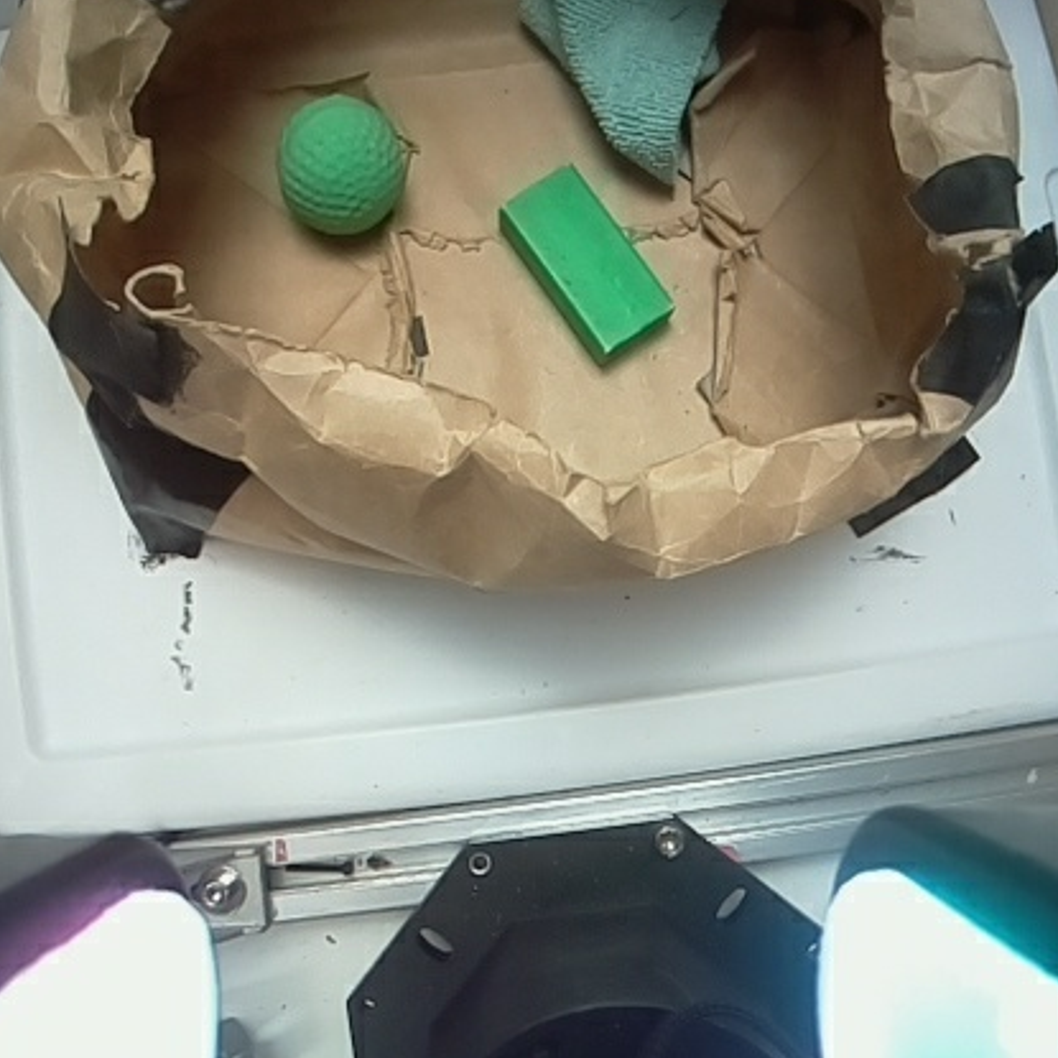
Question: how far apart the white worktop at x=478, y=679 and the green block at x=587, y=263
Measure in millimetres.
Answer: Around 141 millimetres.

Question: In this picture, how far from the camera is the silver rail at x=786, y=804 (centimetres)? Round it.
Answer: The camera is 27 centimetres from the silver rail at x=786, y=804.

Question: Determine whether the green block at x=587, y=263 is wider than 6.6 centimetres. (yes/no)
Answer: no

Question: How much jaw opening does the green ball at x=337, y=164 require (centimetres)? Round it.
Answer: I'd put it at 4 centimetres.

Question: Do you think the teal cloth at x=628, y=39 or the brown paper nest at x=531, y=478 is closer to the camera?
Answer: the brown paper nest

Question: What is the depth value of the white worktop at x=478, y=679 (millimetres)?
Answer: Looks like 279 millimetres.

